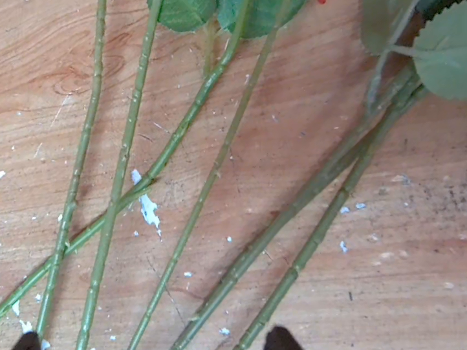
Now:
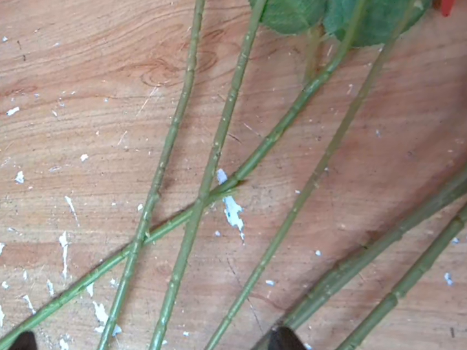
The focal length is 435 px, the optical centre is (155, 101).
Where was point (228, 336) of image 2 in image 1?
[152, 333]
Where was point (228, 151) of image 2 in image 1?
[140, 151]
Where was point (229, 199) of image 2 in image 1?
[144, 198]
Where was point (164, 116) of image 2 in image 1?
[77, 124]
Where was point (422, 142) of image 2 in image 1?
[312, 122]
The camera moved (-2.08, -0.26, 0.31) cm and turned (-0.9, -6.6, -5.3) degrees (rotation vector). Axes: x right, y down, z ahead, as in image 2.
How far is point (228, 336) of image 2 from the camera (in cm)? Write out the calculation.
Same point in image 1: (152, 333)
Lens distortion: small, but non-square pixels can throw off triangulation
Estimated depth ≈ 20.1 cm
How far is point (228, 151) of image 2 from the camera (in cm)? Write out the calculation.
Same point in image 1: (140, 151)
Lens distortion: small
Without the rotation = (140, 151) rotated by (0.9, 6.6, 5.3) degrees = (186, 145)
Disparity in x = 186 − 228 = -42 px
Pixels from centre = 186 − 155 = 31 px
Depth = (focal length × move right − pixels from centre × move ahead) ÷ disparity = (435 × (-2.08) − 31 × 0.31) ÷ (-42) = (-904.8 − 9.61) ÷ (-42) = -914.41 ÷ (-42) = 21.8 cm
